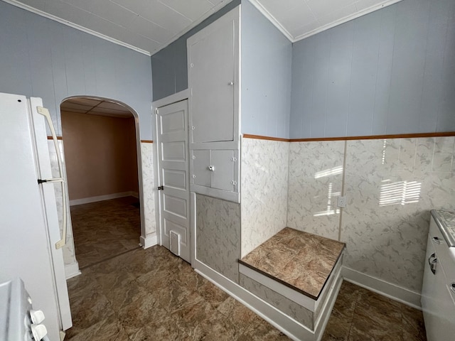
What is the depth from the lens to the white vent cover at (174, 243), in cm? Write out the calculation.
Edge pixels: (175, 231), (175, 254)
Actual size across the line of sight ≈ 30.6 cm
Size in pixels = 254 - 231 = 23 px
Focal length ≈ 180 px
Depth = focal length × actual size / size in pixels = 180 × 30.6 / 23 = 239.5 cm
